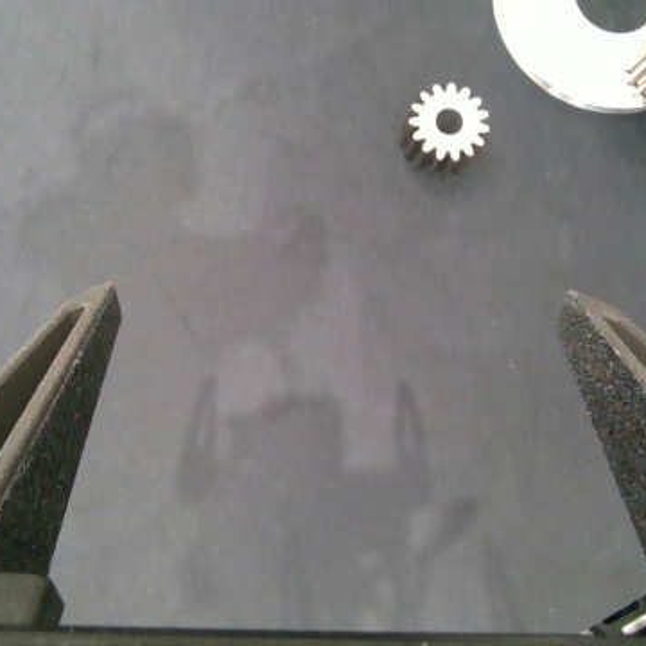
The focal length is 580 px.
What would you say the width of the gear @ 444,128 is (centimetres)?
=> about 4.1 centimetres
